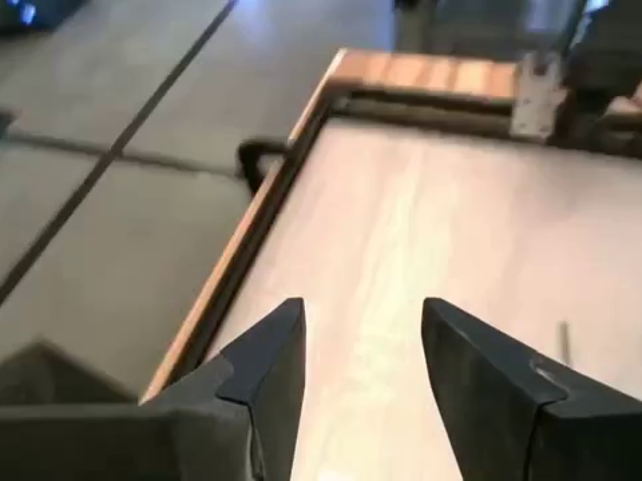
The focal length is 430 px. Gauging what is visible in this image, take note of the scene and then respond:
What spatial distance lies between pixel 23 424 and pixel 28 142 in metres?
2.765

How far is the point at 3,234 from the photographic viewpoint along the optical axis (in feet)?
6.235

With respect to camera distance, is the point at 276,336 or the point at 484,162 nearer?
the point at 276,336

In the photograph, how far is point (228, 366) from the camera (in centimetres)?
7.0

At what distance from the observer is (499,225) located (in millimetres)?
532

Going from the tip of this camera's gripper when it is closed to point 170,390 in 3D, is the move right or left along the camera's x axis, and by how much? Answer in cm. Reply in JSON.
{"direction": "left", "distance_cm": 3.3}

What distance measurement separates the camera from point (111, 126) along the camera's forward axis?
2.267 meters

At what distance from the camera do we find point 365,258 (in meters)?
0.533

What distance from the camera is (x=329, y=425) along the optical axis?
0.425m

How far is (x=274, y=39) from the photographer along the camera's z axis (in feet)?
8.203

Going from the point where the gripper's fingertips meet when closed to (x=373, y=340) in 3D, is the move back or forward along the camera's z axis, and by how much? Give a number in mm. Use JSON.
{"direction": "forward", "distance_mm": 362}

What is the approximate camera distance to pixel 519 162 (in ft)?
1.922

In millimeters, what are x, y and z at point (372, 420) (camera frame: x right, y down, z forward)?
(51, 177, 423)

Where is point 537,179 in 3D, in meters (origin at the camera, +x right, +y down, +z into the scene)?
(0.283, -0.080, 0.565)

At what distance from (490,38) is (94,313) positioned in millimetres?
1940

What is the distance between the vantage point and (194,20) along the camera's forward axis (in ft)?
9.107

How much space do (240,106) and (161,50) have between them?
867 millimetres

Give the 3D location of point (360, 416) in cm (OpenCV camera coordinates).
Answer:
(3.9, 17.4, 42.6)

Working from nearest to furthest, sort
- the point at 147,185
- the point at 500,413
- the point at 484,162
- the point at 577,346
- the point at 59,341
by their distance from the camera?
1. the point at 500,413
2. the point at 577,346
3. the point at 484,162
4. the point at 59,341
5. the point at 147,185

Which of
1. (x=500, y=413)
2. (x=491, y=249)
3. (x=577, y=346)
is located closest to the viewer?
(x=500, y=413)

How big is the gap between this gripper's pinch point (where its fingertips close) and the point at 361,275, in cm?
41.3

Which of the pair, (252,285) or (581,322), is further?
(252,285)

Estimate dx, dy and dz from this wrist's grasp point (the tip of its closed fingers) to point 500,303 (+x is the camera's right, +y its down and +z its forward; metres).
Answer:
(0.187, 0.050, 0.365)

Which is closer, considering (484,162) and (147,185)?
(484,162)

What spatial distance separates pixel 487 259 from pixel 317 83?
1.893 m

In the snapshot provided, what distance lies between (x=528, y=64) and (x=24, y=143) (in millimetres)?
2505

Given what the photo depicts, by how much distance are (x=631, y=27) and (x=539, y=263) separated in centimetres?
27.7
